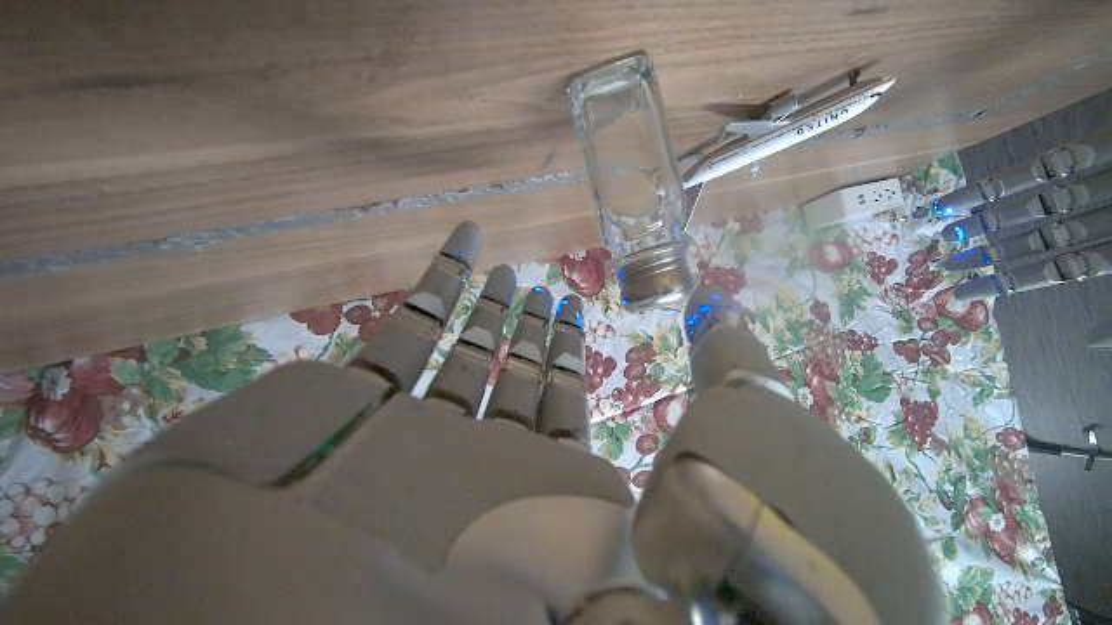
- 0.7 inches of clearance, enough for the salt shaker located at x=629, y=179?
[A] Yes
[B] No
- [B]
